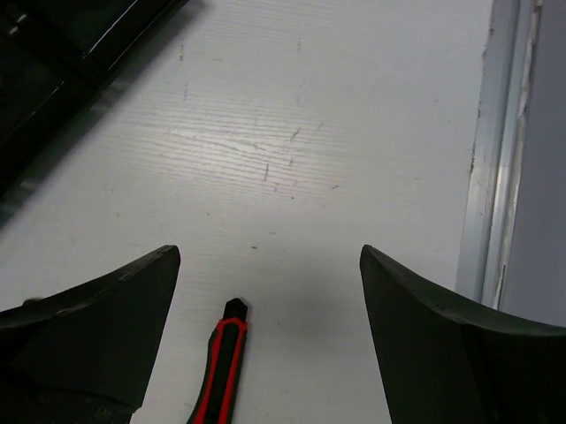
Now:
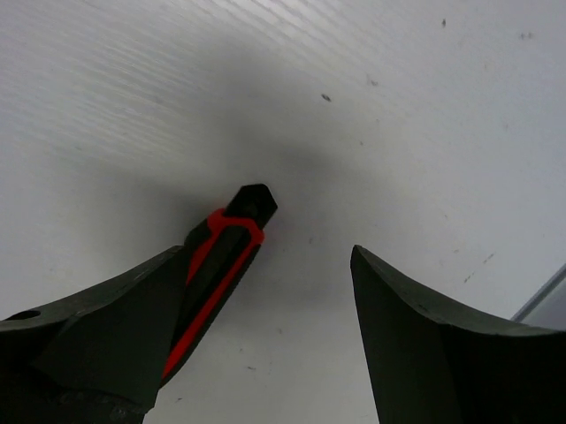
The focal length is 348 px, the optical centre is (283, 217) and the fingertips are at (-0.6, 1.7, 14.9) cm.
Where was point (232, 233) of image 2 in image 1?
[229, 328]
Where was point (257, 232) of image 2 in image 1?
[239, 323]
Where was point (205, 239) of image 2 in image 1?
[215, 335]
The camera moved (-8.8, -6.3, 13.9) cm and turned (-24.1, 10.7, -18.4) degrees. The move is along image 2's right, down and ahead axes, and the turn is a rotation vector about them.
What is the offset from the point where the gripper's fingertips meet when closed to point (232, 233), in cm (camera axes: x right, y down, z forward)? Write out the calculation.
In image 1: (229, 328)
Lens distortion: small
Without the rotation = (229, 328) rotated by (24.1, -10.7, 18.4) degrees = (153, 148)
Disparity in y = 148 − 233 = -85 px
Pixels from centre = 148 − 217 = -69 px
Depth = (focal length × move down − pixels from centre × move ahead) ÷ disparity = (348 × (-6.3) − (-69) × 13.9) ÷ (-85) = (-2192.4 − (-959.1)) ÷ (-85) = -1233.3 ÷ (-85) = 14.5 cm
Right of the camera = (x − centre x) × depth ÷ focal length = (232 − 283) × 14.5 ÷ 348 = -2.1 cm
Down from the camera = (y − centre y) × depth ÷ focal length = (233 − 217) × 14.5 ÷ 348 = 0.7 cm
From the fingertips = (right, down, depth) − fingertips = (-2.1, 0.7, 14.5) − (-0.6, 1.7, 14.9) = (-1.5, -1.0, -0.4) cm
If I closed now, would that point be between the fingertips? yes
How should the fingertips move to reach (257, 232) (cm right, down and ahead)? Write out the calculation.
In image 1: (239, 323)
Lens distortion: small
Without the rotation = (239, 323) rotated by (24.1, -10.7, 18.4) degrees = (164, 146)
Disparity in x = 164 − 257 = -93 px
Pixels from centre = 164 − 283 = -119 px
Depth = (focal length × move right − pixels from centre × move ahead) ÷ disparity = (348 × (-8.8) − (-119) × 13.9) ÷ (-93) = (-3062.4 − (-1654.1)) ÷ (-93) = -1408.3 ÷ (-93) = 15.1 cm
Right of the camera = (x − centre x) × depth ÷ focal length = (257 − 283) × 15.1 ÷ 348 = -1.1 cm
Down from the camera = (y − centre y) × depth ÷ focal length = (232 − 217) × 15.1 ÷ 348 = 0.7 cm
From the fingertips = (right, down, depth) − fingertips = (-1.1, 0.7, 15.1) − (-0.6, 1.7, 14.9) = (-0.5, -1.0, 0.2) cm
If I closed now, would that point be between the fingertips? maybe
